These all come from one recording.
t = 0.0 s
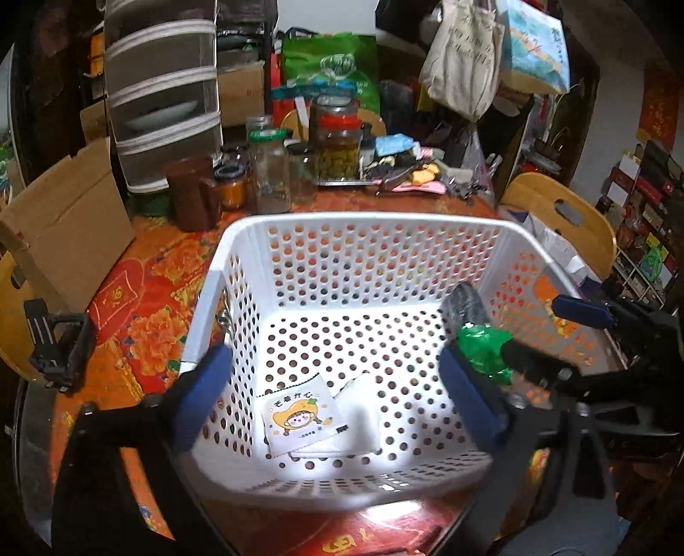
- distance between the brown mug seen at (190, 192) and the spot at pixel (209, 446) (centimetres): 37.4
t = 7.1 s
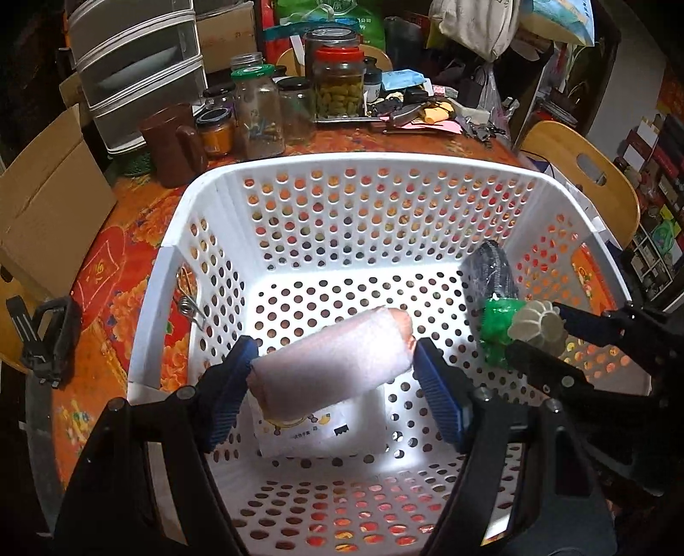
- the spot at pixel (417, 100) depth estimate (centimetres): 41.8
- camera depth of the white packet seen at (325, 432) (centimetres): 14.9
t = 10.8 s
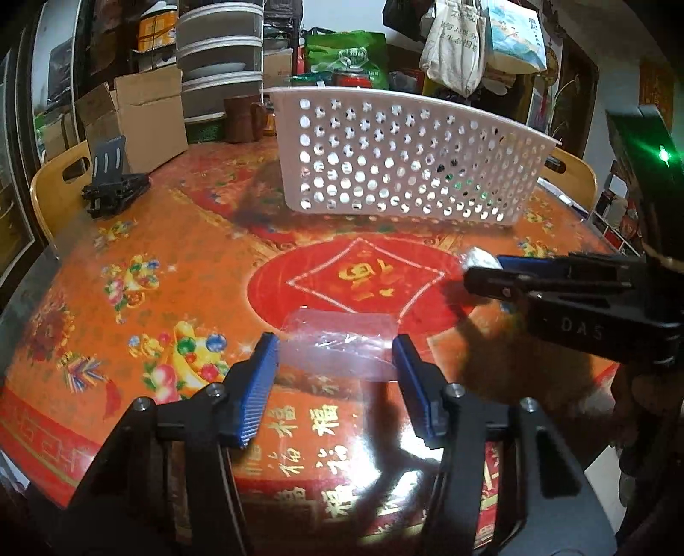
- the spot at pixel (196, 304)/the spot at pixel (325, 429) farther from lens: spot at pixel (196, 304)
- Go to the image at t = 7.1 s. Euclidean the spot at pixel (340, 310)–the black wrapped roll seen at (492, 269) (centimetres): 14.0
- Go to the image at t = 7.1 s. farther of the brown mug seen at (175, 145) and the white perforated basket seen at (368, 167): brown mug
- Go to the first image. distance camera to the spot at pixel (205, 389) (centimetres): 8.4
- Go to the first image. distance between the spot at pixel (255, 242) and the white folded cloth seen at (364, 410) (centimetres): 17.0
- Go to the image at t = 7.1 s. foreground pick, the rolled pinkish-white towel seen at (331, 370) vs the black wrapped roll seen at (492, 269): rolled pinkish-white towel
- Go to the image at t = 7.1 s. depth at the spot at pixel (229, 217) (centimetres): 17.4
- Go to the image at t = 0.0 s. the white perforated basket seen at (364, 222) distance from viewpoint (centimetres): 23.2
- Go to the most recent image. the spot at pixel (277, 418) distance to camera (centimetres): 11.2
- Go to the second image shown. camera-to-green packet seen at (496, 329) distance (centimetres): 17.9
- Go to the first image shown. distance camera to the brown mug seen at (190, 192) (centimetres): 36.1
